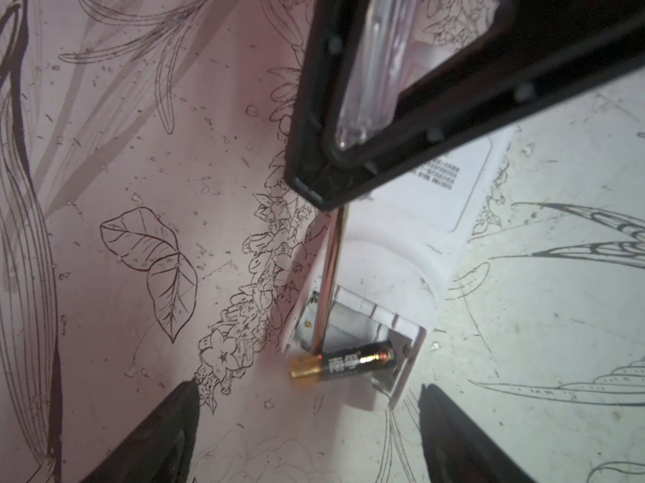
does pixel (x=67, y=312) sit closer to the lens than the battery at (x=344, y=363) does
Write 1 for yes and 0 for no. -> 0
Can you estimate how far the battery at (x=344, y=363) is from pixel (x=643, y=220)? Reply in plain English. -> Close to 0.147 m.
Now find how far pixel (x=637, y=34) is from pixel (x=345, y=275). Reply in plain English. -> Around 0.095 m.
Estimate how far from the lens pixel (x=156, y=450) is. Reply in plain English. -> The depth is 0.069 m.
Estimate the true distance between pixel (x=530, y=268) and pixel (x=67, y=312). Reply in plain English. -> Approximately 0.225 m.
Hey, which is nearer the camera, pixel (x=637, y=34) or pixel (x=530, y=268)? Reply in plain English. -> It looks like pixel (x=637, y=34) is nearer.
